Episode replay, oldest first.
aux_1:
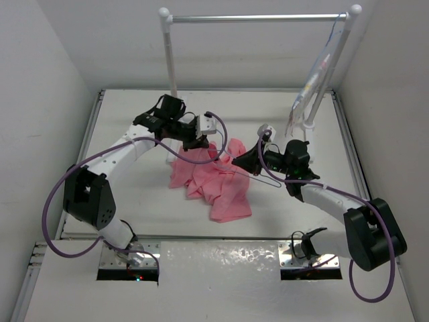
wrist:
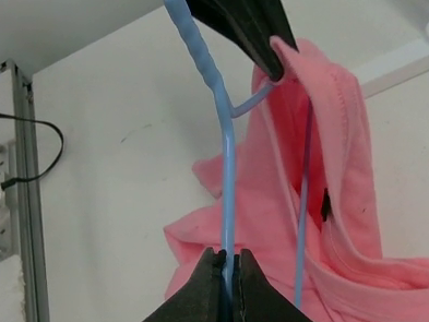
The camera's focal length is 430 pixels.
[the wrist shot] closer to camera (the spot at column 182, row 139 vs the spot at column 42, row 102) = spot at column 182, row 139
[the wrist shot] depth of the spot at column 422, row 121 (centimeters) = 39
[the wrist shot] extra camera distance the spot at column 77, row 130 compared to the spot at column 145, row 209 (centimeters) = 13
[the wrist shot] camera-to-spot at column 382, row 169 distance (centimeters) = 37
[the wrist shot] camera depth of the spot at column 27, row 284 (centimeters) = 42
